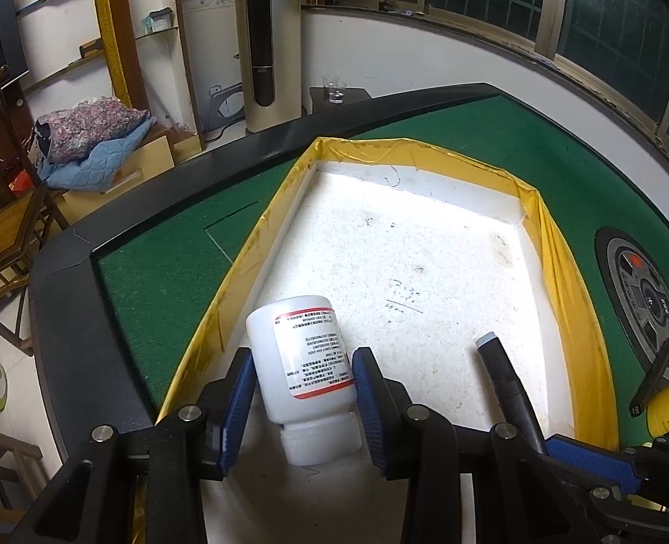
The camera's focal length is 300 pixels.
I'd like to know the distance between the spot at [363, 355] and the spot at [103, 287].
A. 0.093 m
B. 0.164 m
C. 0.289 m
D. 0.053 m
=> B. 0.164 m
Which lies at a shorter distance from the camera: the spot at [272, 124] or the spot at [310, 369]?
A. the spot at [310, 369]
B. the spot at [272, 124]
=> A. the spot at [310, 369]
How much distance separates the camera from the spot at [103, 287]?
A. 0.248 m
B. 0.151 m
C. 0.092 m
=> B. 0.151 m
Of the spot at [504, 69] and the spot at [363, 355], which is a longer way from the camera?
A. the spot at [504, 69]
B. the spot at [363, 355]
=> A. the spot at [504, 69]
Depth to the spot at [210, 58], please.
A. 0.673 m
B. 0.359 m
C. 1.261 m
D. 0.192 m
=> C. 1.261 m
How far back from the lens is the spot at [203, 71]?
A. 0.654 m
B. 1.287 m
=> B. 1.287 m
